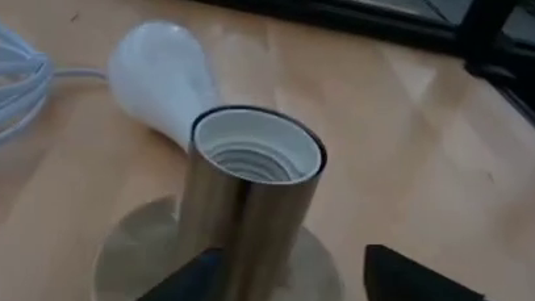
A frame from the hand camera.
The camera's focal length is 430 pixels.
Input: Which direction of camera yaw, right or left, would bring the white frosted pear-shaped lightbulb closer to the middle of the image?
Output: Left
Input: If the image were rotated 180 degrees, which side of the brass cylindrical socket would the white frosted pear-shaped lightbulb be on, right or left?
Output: Right
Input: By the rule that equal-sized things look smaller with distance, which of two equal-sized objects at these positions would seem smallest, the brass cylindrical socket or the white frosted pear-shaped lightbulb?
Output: The white frosted pear-shaped lightbulb
